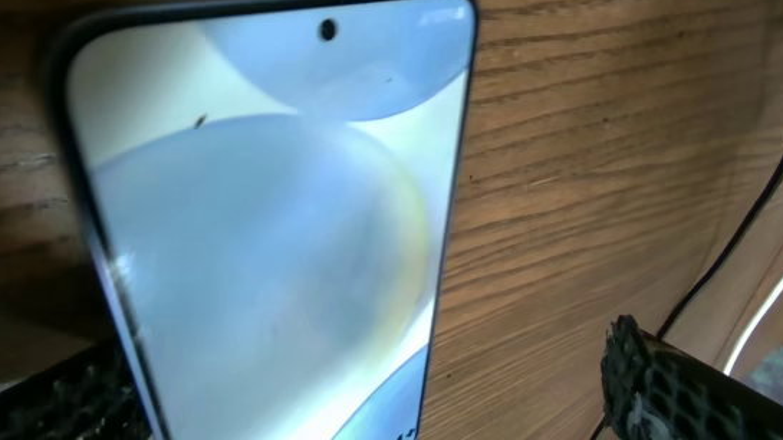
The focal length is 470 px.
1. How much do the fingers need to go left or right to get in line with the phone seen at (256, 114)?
left by 0.8 inches
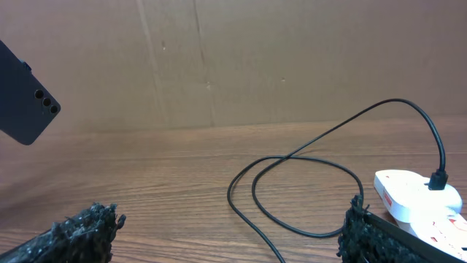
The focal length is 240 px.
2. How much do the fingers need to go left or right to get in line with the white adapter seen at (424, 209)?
right by 8.5 inches
